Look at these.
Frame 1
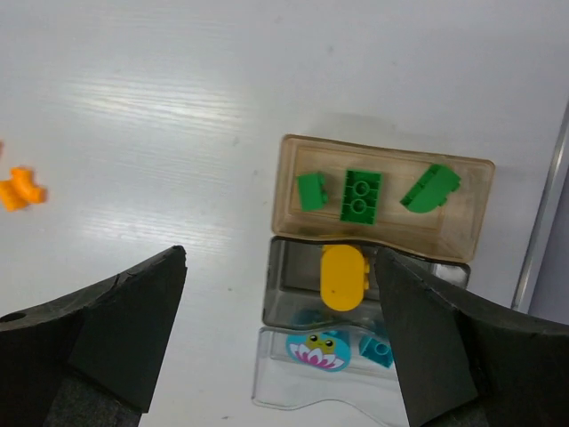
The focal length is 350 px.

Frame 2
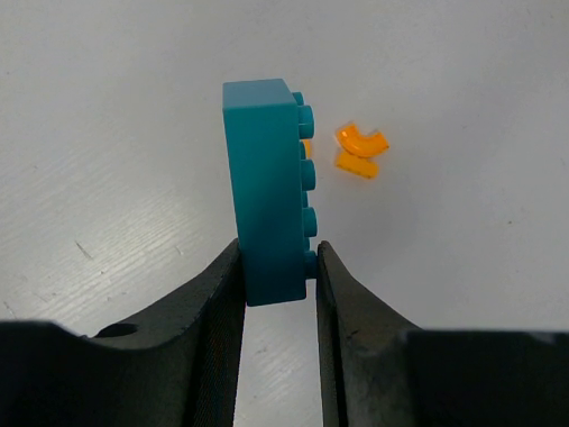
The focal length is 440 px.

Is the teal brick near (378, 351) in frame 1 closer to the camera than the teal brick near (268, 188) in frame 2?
No

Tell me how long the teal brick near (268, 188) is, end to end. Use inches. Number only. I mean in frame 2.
2.7

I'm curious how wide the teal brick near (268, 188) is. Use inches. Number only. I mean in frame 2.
0.9

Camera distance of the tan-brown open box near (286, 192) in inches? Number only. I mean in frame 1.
13.2

